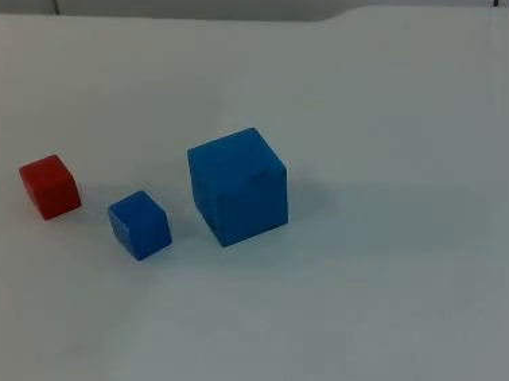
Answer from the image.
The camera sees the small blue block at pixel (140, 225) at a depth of 52.7 centimetres.
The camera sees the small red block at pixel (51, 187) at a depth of 55.9 centimetres.
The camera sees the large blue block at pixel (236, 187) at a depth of 51.3 centimetres.
